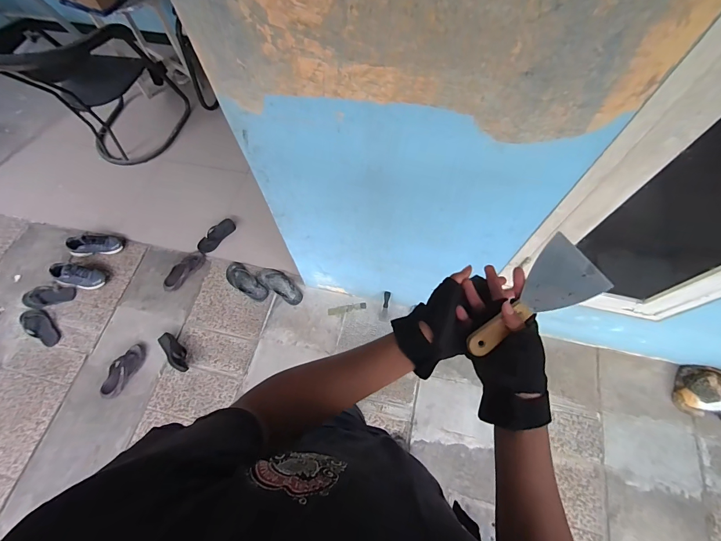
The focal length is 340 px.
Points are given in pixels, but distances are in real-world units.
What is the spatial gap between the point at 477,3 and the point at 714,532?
2108mm

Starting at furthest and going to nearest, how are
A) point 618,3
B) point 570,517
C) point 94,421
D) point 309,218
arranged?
point 94,421 > point 570,517 > point 309,218 > point 618,3

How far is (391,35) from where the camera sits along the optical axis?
0.564 metres

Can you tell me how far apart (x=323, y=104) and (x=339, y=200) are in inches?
14.65

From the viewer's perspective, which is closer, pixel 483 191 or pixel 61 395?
pixel 483 191

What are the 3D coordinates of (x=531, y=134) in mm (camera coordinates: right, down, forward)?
(344, -274, 677)

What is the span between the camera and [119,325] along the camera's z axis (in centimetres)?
179.6

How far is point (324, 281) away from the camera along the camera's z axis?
1.665 m

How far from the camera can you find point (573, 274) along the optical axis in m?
0.435

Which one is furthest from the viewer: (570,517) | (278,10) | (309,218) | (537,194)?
(570,517)

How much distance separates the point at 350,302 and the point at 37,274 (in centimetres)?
182.3

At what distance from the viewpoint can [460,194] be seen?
0.904m

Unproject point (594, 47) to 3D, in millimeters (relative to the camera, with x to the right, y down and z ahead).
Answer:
(360, -342, 515)

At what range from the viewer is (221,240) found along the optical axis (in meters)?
1.956

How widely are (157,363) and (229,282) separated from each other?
0.529 metres

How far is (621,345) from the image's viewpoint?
1574 millimetres

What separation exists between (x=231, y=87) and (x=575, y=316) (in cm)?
148.2

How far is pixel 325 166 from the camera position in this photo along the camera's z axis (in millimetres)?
932

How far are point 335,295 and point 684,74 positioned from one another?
4.968 feet

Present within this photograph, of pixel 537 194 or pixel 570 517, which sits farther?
pixel 570 517

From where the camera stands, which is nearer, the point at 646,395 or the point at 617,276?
the point at 646,395

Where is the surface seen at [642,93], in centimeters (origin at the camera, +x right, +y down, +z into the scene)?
(46.9, -29.3, 55.7)

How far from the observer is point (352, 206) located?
1.081m
